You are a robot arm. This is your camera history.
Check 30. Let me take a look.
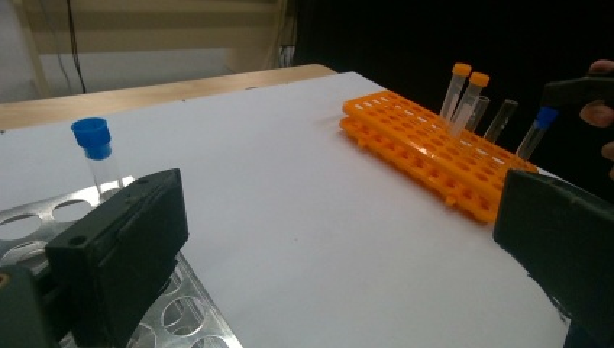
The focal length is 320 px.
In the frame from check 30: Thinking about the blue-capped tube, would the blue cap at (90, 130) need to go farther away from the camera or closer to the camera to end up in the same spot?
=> farther
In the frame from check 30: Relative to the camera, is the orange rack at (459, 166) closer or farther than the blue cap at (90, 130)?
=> farther
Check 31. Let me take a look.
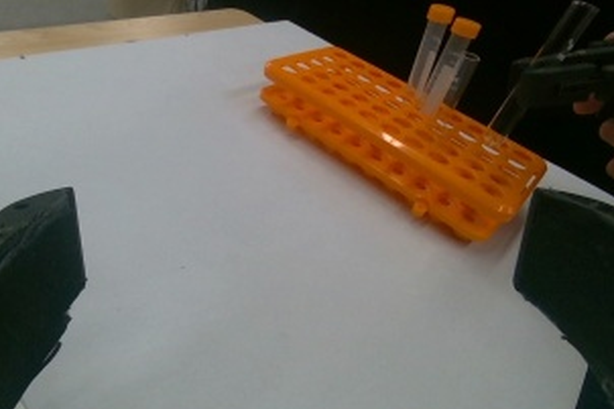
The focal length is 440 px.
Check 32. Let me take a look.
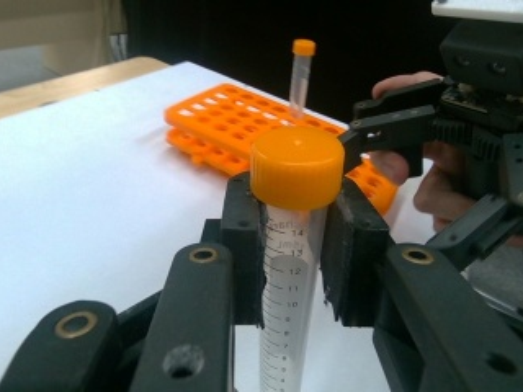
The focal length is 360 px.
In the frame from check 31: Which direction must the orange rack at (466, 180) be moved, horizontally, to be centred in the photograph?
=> left
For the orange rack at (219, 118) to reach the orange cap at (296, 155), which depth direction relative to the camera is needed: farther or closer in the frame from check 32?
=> closer
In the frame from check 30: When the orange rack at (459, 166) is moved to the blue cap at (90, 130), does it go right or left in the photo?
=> left
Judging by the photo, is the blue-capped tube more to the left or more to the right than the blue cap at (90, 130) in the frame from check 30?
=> right
